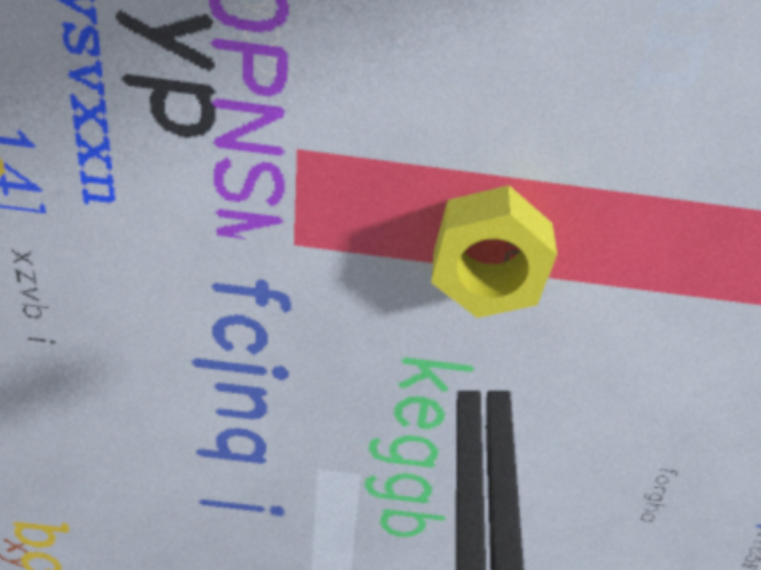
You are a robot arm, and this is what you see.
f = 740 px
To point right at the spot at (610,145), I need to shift 30 mm right and 23 mm up.
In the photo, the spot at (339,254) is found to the left of the gripper.
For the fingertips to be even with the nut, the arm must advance 50 mm.
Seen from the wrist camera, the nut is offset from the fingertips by 5 mm right.
